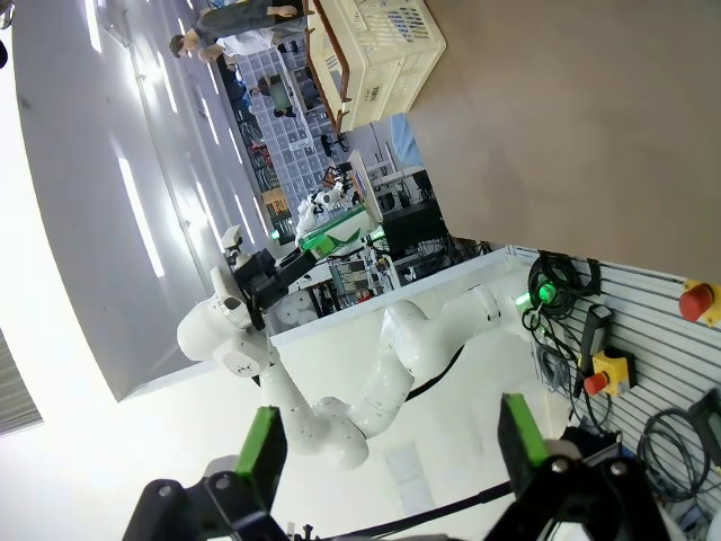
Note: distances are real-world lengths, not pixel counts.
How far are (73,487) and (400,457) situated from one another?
1.59 m

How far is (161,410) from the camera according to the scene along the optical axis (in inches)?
52.89

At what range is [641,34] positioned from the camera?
0.855 feet

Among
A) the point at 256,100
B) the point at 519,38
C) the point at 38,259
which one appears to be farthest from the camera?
the point at 256,100

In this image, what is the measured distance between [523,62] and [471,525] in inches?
56.36

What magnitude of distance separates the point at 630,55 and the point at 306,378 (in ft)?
3.86

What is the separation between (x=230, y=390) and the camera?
1311mm

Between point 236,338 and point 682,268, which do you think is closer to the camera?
point 682,268

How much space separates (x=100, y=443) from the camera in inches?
57.25

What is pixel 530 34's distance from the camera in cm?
42.6

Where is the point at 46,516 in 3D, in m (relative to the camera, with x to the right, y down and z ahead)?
(-1.658, 1.286, 1.517)

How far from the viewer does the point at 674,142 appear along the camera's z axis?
292 millimetres

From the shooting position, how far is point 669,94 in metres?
0.27

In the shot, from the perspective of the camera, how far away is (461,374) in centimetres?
125.5

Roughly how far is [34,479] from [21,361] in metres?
0.64

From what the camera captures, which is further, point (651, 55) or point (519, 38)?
point (519, 38)

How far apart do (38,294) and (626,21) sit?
233.1 cm

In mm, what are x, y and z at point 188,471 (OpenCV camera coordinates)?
(-604, 714, 1354)

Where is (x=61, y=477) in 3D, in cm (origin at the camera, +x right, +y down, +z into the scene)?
(-142.1, 96.3, 149.9)

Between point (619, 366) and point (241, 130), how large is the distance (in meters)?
5.22

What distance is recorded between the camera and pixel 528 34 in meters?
0.43

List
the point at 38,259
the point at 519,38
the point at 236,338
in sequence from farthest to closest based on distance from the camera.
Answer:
the point at 38,259 → the point at 236,338 → the point at 519,38

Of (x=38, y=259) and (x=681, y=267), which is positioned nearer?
(x=681, y=267)
